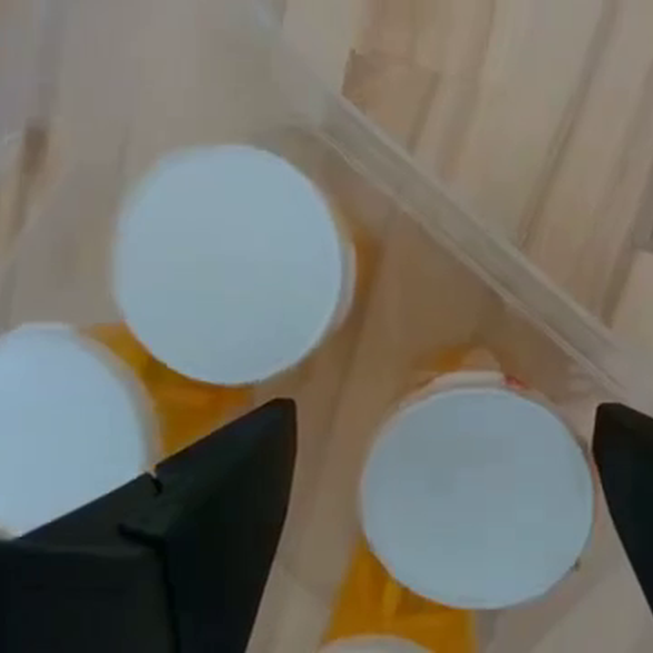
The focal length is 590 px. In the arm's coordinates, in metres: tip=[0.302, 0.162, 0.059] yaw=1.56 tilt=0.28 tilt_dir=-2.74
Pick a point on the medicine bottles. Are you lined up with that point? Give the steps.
Medicine bottles: pixel (231, 265)
Spot straight below the gripper: (458, 433)
Gap right in the image ≈ -0.041 m
Gap up in the image ≈ 0.032 m
Image right, in the arm's axes = (cos(yaw), sin(yaw)) = (cos(1.56), sin(1.56)) = (0.011, 1.000)
Image up, in the arm's axes = (-sin(yaw), cos(yaw)) = (-1.000, 0.011)
Move = gap right × image right + gap up × image up = -0.041 × (0.011, 1.000) + 0.032 × (-1.000, 0.011) = (-0.032, -0.041) m
Target = tip + move = (0.302, 0.162) + (-0.032, -0.041) = (0.270, 0.121) m
Length of the move = √((-0.032)² + (-0.041)²) = 0.052 m
Lined up (within 0.02 m)? 0.052 ≥ 0.02, so no
